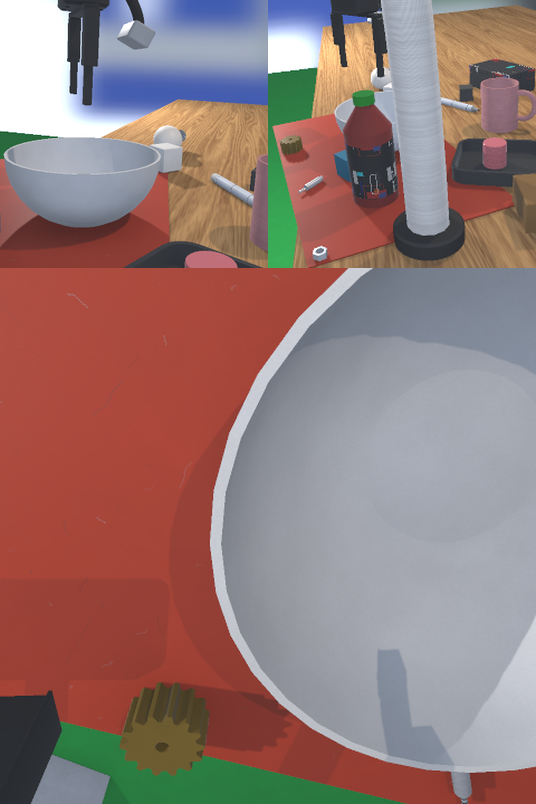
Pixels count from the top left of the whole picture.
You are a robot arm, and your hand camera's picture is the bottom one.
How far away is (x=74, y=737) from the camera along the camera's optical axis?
1576 mm

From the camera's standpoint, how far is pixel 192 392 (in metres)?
0.20

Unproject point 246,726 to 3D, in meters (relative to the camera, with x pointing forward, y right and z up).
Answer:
(0.277, -0.011, -0.099)

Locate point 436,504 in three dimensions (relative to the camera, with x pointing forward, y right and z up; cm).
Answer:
(21.4, 6.9, 1.3)

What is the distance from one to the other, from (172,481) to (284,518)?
5.2 centimetres

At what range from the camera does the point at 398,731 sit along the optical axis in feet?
0.62

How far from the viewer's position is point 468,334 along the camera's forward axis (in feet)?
0.59

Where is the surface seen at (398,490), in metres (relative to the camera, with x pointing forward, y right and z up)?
(0.211, 0.052, 0.019)

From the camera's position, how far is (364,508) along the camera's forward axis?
21.4cm

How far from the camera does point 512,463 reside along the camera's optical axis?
0.676ft

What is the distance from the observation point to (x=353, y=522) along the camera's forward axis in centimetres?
21.5

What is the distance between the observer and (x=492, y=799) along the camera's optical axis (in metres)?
0.30

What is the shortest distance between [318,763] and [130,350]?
0.23 metres

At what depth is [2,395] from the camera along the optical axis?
19.9cm
